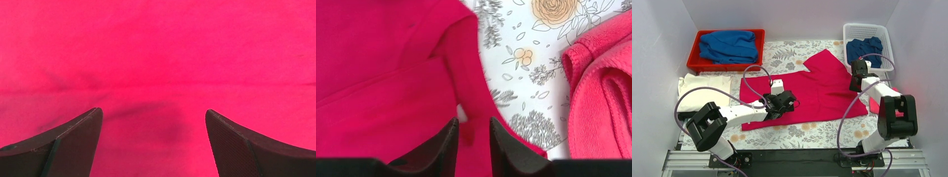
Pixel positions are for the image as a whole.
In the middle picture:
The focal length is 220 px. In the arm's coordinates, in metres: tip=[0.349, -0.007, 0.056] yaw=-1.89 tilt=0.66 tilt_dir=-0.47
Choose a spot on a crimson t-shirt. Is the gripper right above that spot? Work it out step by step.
Crimson t-shirt: pixel (369, 41)
Where the gripper would land: (469, 107)
Error right in the picture ≈ -0.076 m
Error up in the picture ≈ 0.054 m
Picture right, in the arm's axes = (cos(yaw), sin(yaw)) = (cos(-1.89), sin(-1.89)) = (-0.314, -0.949)
Picture up, in the arm's axes = (-sin(yaw), cos(yaw)) = (0.949, -0.314)
Move = error right · picture right + error up · picture up = -0.076 · (-0.314, -0.949) + 0.054 · (0.949, -0.314) = (0.075, 0.055) m
New position = tip + move = (0.349, -0.007) + (0.075, 0.055) = (0.424, 0.048) m
Distance to move = √(0.075² + 0.055²) = 0.093 m
Lined up (within 0.02 m)? 0.093 ≥ 0.02, so no
